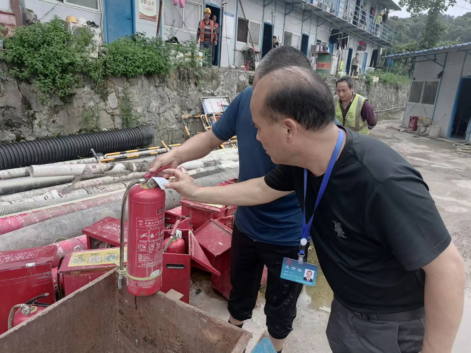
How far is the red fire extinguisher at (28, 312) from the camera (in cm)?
181.8
